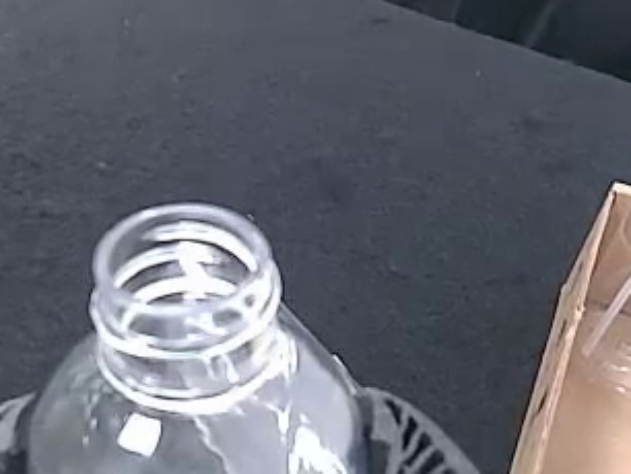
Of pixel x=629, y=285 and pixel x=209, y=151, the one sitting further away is pixel x=209, y=151.
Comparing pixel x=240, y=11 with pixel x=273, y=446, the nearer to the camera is pixel x=273, y=446.
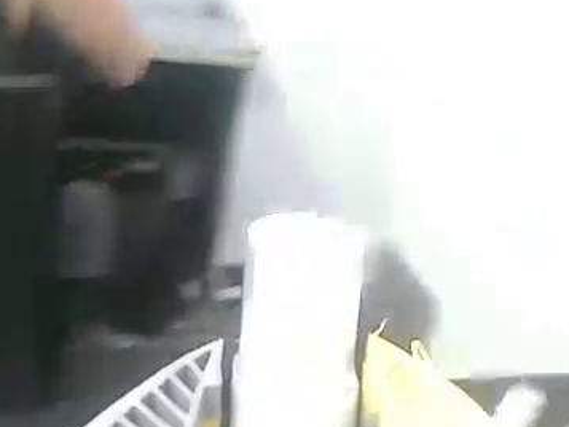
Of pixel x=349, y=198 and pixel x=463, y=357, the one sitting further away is pixel x=349, y=198.
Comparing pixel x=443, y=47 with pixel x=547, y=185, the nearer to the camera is pixel x=547, y=185.
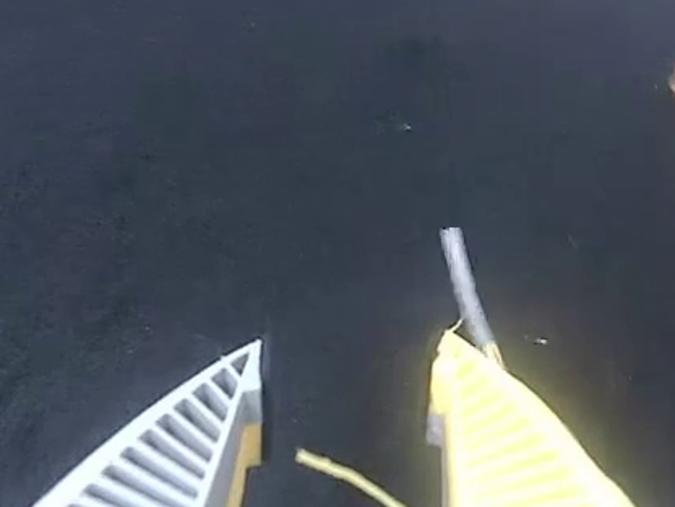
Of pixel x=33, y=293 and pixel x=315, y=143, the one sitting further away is pixel x=315, y=143.
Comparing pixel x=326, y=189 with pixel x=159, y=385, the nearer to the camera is pixel x=159, y=385.
